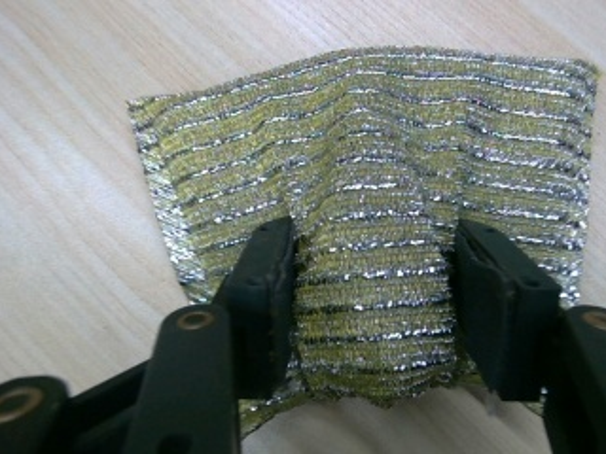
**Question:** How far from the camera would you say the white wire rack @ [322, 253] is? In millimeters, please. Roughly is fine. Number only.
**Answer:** No white wire rack visible.

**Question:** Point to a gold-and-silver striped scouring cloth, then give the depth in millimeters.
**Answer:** [372, 178], 87 mm

